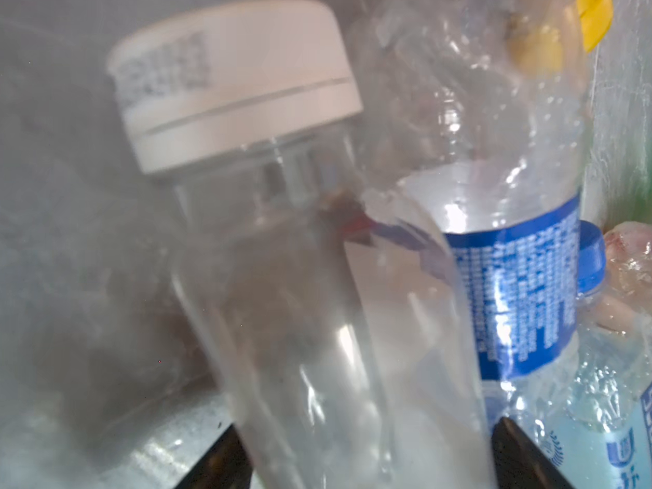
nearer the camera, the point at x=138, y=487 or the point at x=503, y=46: point at x=503, y=46
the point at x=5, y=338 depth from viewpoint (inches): 4
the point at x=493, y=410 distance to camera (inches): 4
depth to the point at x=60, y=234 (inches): 4
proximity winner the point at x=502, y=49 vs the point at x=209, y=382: point at x=502, y=49
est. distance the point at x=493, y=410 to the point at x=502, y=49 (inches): 3
